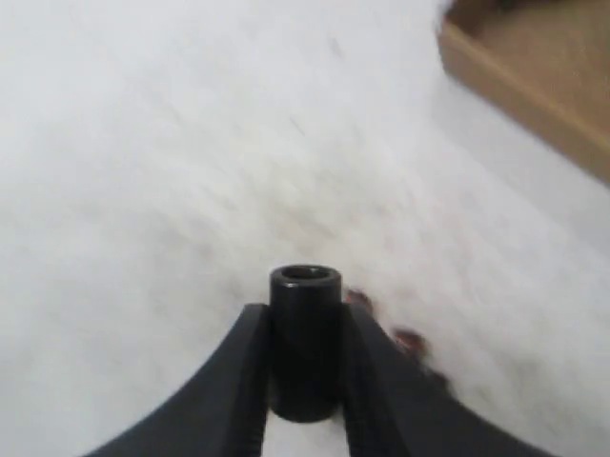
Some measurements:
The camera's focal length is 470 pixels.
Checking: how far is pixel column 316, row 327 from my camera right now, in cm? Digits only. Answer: 10.5
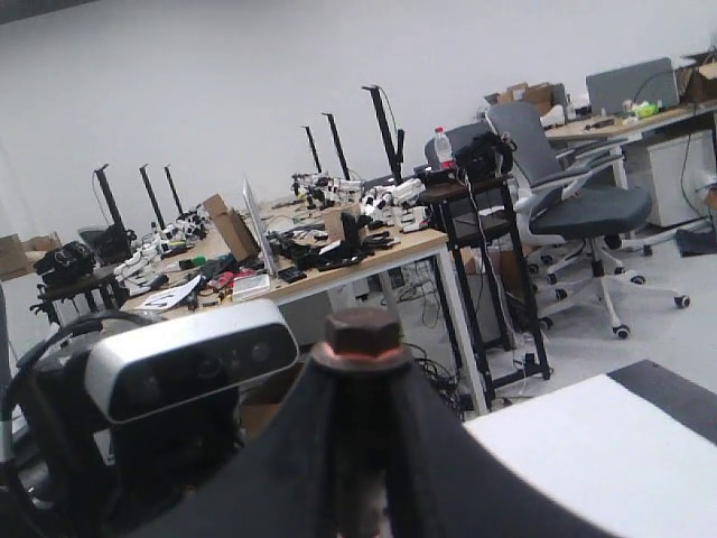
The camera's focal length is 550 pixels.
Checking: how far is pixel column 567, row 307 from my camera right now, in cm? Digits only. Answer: 278.6
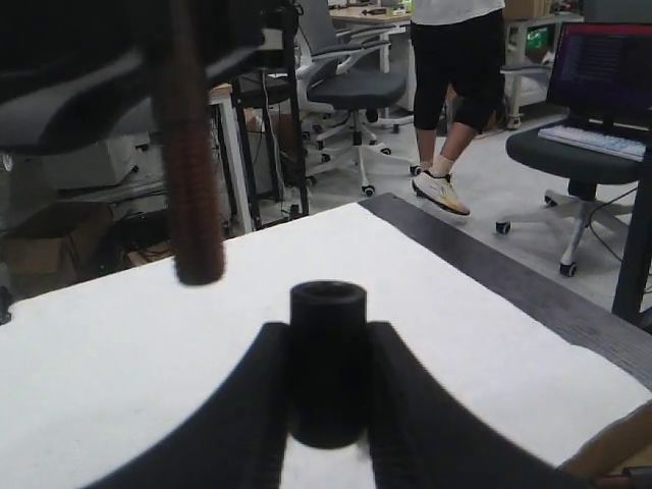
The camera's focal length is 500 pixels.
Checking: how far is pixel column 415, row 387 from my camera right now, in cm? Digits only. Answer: 8.6
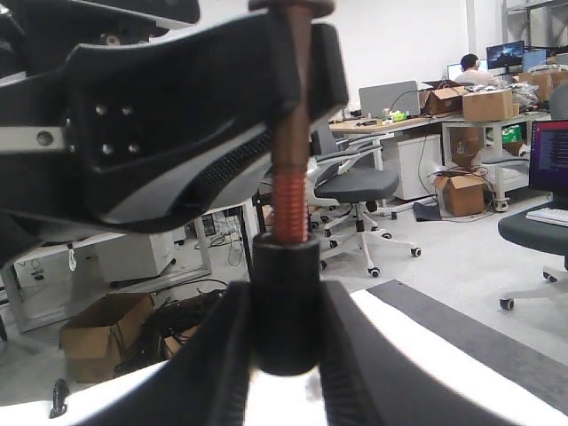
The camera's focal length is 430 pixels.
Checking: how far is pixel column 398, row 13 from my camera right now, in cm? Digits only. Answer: 443.2
